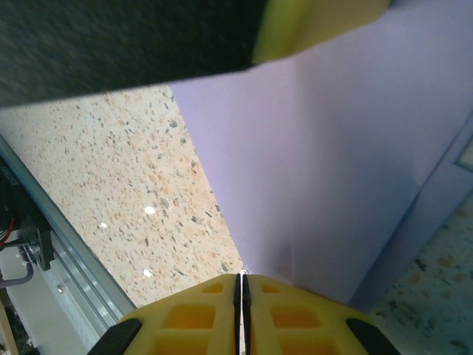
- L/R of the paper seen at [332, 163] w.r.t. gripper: Right
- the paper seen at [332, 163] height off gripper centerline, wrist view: Up by 2 inches
